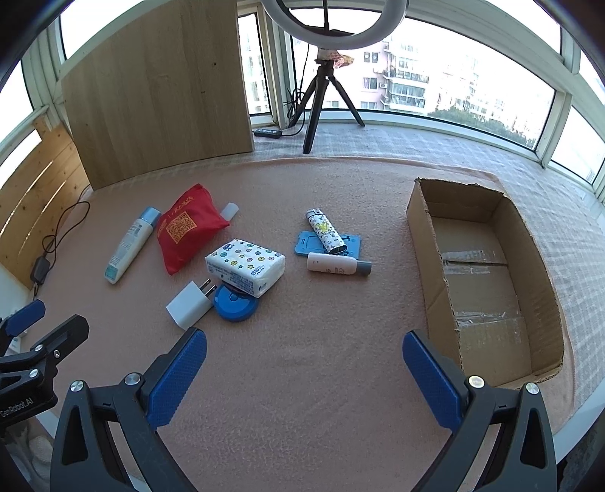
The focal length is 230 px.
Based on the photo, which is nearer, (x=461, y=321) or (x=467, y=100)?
(x=461, y=321)

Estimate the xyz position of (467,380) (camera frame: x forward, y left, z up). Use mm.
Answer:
(61, -59, -42)

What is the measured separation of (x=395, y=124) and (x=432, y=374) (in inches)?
23.64

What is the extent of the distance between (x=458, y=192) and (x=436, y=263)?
0.475ft

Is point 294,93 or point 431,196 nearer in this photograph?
point 431,196

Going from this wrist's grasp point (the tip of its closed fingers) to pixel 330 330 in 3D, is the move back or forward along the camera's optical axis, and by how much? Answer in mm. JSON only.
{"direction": "forward", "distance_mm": 103}

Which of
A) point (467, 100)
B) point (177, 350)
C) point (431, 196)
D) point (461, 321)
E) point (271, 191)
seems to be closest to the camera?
point (177, 350)

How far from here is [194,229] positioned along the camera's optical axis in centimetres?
26.7

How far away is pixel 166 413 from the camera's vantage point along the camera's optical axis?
62 millimetres

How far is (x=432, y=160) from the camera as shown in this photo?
399 mm

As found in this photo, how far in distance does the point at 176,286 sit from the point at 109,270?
5.46 inches

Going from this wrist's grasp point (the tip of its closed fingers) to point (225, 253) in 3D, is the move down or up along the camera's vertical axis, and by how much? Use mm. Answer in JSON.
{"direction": "up", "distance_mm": 47}

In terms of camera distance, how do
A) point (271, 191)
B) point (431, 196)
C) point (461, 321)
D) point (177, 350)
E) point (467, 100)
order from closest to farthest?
point (177, 350)
point (461, 321)
point (431, 196)
point (271, 191)
point (467, 100)

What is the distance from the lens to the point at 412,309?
236 millimetres

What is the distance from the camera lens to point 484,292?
0.229m

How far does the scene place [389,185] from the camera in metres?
0.350

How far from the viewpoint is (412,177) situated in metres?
0.360

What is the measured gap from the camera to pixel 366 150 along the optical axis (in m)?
0.421

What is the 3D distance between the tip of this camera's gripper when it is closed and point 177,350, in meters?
0.071

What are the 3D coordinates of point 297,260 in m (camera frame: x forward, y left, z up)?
(0.281, 0.007, 0.002)

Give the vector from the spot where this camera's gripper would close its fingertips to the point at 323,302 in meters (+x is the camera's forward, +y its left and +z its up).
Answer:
(0.120, -0.021, -0.007)

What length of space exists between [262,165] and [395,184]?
0.789 feet

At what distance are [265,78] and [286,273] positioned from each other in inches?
18.54

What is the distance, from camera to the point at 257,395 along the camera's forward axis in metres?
0.199

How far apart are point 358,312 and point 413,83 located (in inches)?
22.80

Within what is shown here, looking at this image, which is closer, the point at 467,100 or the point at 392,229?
the point at 392,229

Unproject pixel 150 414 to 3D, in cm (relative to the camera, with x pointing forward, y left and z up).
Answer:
(5.2, 5.0, -5.0)
